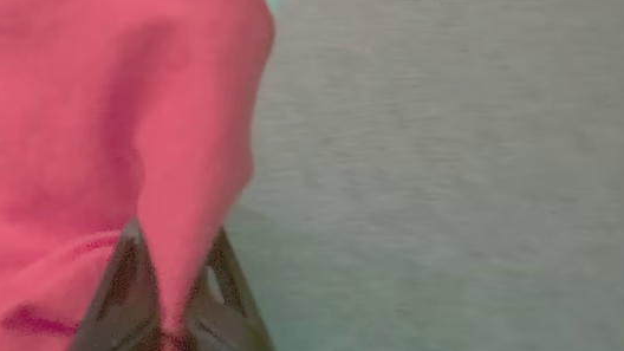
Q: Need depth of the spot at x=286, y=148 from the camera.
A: The spot at x=286, y=148 sits about 19.5 cm away.
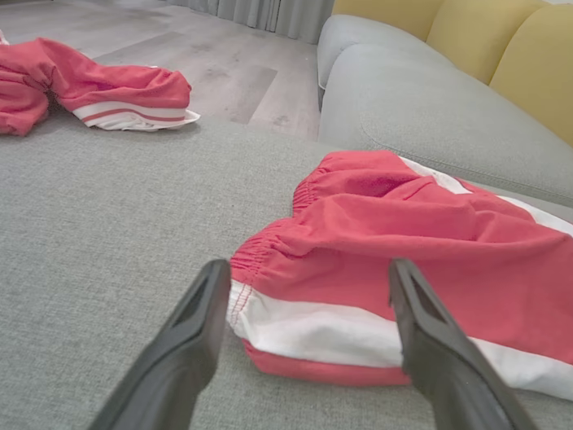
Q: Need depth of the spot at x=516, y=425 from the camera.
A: The spot at x=516, y=425 sits about 5.7 cm away.
